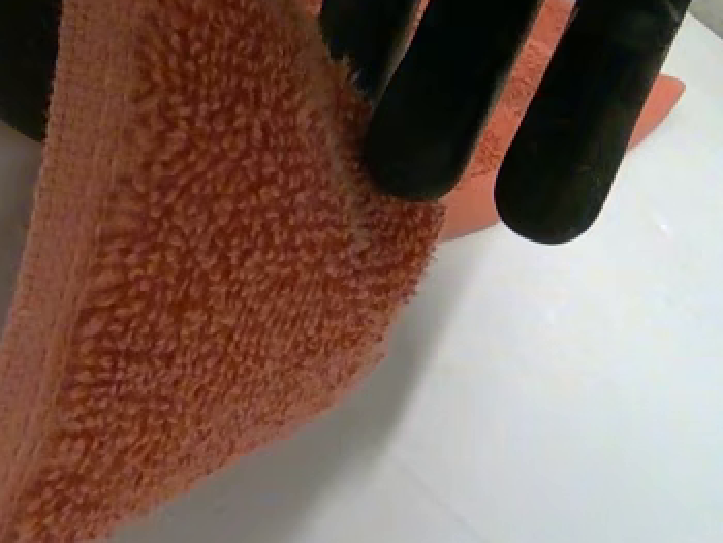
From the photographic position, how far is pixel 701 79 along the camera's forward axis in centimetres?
49.1

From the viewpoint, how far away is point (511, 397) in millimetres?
205

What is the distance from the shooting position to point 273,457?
160mm

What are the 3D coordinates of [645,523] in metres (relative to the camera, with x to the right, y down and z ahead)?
(0.067, 0.059, 0.202)

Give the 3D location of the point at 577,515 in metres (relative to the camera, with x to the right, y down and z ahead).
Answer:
(0.049, 0.055, 0.192)

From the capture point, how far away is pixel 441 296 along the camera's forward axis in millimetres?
216

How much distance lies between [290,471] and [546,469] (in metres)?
0.067

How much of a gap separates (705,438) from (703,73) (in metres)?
0.338

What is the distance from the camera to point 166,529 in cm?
14.2

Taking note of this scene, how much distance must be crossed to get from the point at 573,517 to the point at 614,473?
0.021 m

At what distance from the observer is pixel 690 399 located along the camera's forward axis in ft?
0.797

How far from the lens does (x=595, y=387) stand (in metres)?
0.224

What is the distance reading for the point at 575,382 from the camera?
221 mm

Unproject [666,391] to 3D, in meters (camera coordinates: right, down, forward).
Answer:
(0.085, 0.033, 0.239)

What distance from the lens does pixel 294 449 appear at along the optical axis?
164mm

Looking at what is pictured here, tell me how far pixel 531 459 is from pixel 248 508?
0.075m
